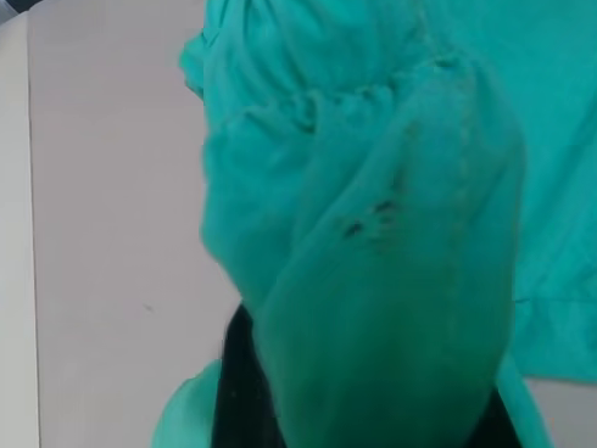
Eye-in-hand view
Prompt: Checking: how far is the cloth at column 367, row 214 from pixel column 109, row 261?
Response: 252 mm

Prompt: Checking: how far is pixel column 377, row 395 from pixel column 61, row 112?
Response: 391 mm

Prompt: Checking: how far is pixel column 420, row 294 from pixel column 127, row 307?
Response: 230 mm

